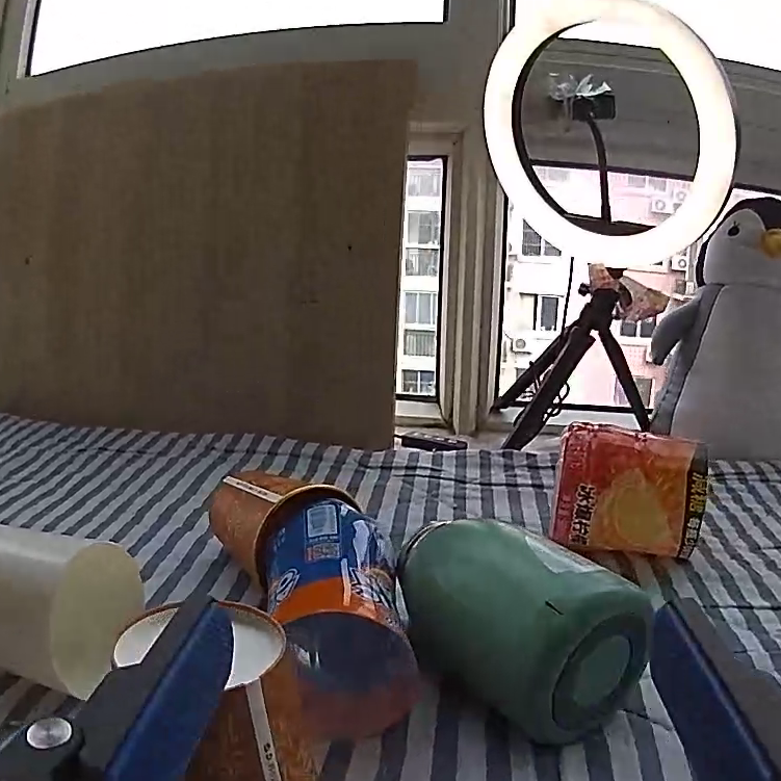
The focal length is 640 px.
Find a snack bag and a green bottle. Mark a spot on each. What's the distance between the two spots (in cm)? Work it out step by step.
Snack bag: at (628, 491), depth ≈ 38.1 cm
Green bottle: at (536, 627), depth ≈ 23.1 cm
Gap across the image ≈ 8.8 cm
Depth gap = 38.1 − 23.1 = 15.0 cm
Total distance = √(gap across the image² + depth gap²) = √(8.8² + 15.0²) = 17.4 cm
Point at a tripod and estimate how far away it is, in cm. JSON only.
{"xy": [593, 317], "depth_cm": 60.1}
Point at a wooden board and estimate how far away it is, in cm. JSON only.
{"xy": [194, 246], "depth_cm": 62.5}
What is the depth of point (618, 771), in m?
0.224
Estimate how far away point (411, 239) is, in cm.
69.9
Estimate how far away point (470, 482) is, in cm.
54.0
